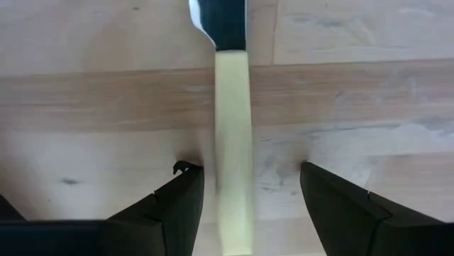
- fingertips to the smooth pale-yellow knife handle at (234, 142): 2.8 cm
